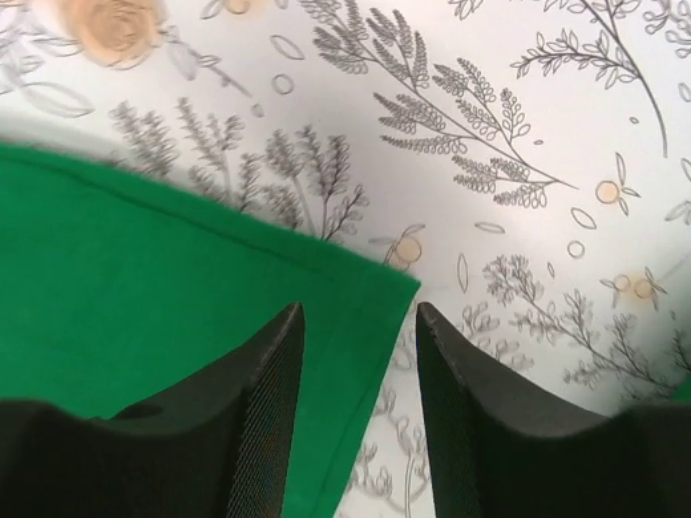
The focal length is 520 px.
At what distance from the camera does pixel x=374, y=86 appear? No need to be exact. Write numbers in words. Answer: one hundred sixty-eight millimetres
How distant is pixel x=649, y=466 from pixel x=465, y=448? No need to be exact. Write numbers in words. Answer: forty-four millimetres
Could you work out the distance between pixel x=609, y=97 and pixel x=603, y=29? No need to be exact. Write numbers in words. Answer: twenty-two millimetres
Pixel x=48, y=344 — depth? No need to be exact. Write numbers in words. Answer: one hundred eighty-five millimetres
